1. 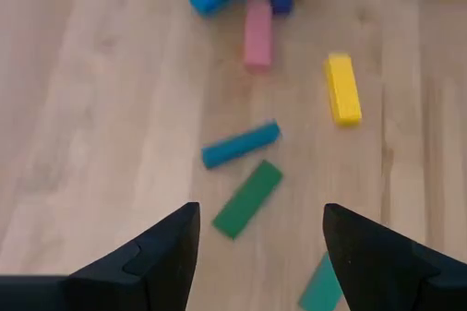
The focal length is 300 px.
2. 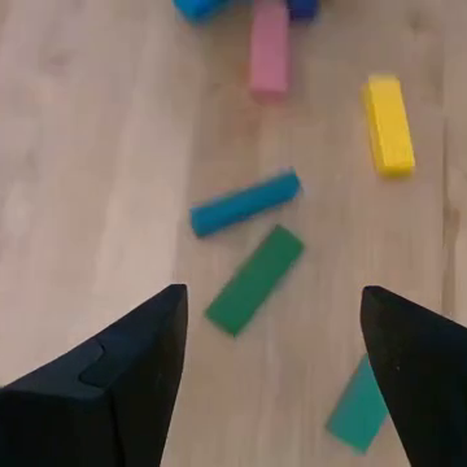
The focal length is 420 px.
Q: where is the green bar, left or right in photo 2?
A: Right
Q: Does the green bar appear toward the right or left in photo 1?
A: Right
